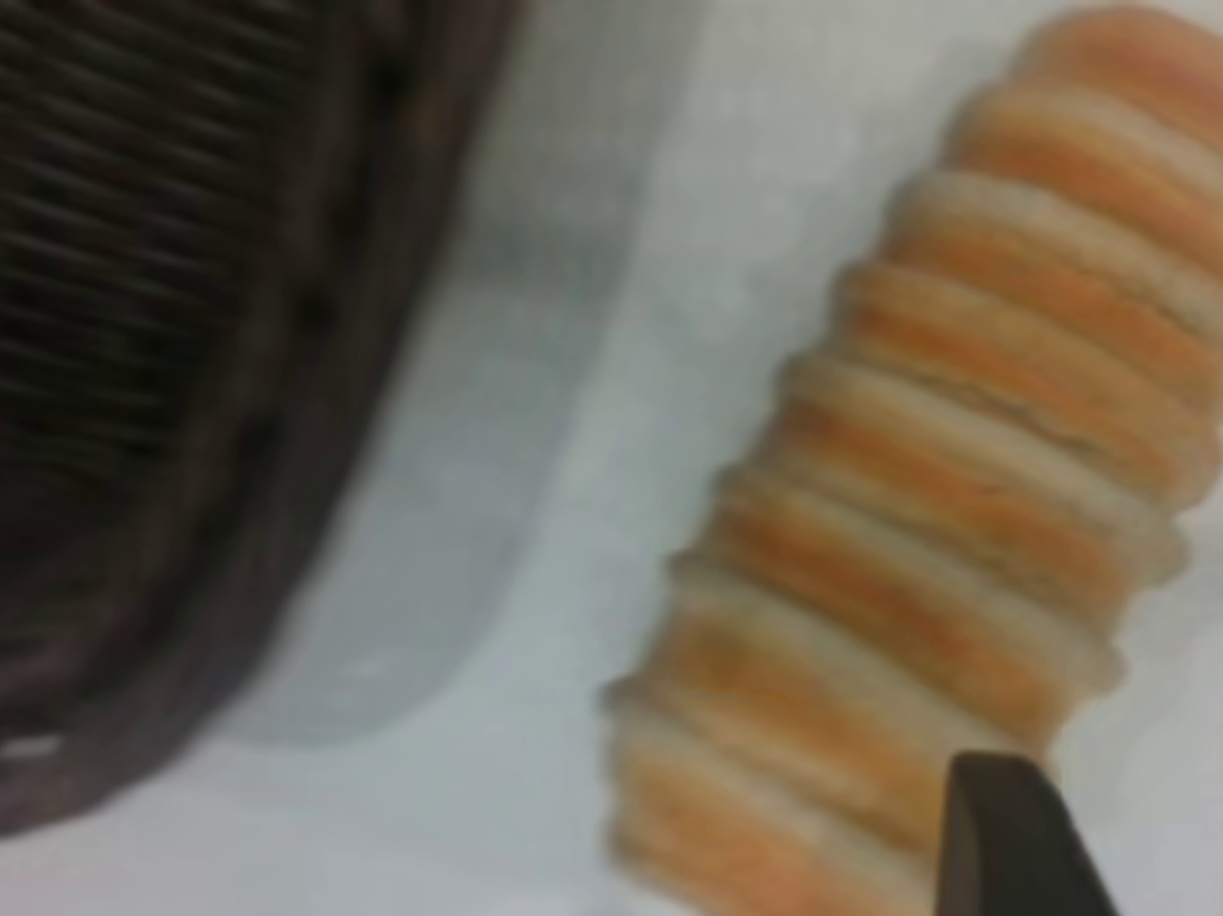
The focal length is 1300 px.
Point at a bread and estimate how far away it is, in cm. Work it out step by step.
Pixel: (915, 569)
Opposite edges: (784, 374), (1156, 585)
Span in the image = √((1156 - 784)² + (585 - 374)²) = 428 px
Physical span ≈ 6.0 cm
Distance from the camera = focal length · physical span / span in the image = 1300 · 6.0 / 428 = 18.2 cm
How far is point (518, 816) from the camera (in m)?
0.21
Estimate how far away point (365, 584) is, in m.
0.22
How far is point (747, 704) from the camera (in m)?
0.17
